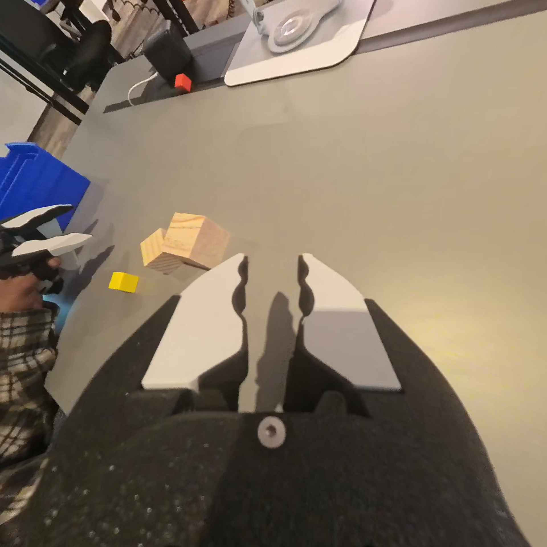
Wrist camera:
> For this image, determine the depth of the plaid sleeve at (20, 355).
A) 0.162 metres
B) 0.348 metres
B
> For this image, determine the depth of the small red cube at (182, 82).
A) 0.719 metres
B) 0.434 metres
B
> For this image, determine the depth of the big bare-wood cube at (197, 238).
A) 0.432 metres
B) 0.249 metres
B
